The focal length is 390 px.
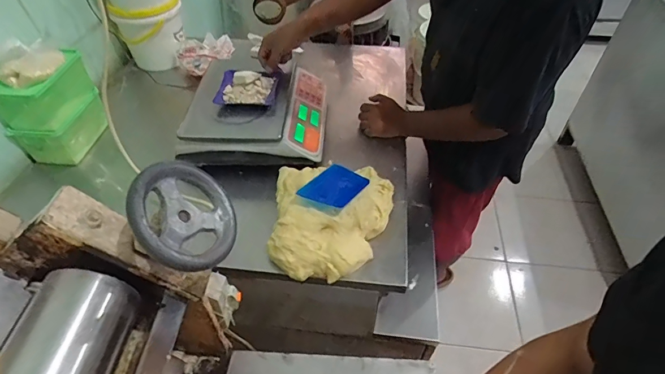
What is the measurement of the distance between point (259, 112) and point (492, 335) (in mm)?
1251

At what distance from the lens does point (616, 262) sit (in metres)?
1.707

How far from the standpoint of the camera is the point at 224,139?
87.5cm

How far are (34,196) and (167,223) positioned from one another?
0.732 metres

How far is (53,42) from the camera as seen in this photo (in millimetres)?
1017

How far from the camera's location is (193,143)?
874mm

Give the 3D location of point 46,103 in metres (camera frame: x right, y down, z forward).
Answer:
(-0.605, -0.178, 0.835)

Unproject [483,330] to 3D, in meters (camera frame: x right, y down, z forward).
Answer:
(0.589, 0.560, 1.536)

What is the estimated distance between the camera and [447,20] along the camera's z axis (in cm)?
83.5

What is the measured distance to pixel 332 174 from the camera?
80.2 centimetres

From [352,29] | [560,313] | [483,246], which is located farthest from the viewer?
[483,246]

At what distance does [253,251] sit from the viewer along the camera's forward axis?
3.186ft

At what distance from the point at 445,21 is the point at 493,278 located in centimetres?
120.6

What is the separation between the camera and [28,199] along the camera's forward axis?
3.000 feet

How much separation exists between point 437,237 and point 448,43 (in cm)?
59.7

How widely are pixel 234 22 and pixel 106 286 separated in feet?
5.820

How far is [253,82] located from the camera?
926 mm

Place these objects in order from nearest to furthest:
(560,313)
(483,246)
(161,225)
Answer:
(161,225) → (560,313) → (483,246)

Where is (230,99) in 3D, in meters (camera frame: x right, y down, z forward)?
(-0.237, -0.203, 0.917)

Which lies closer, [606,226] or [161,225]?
[161,225]

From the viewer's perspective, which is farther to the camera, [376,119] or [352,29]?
[352,29]

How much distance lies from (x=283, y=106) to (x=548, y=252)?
5.104 feet

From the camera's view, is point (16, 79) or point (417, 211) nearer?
point (16, 79)
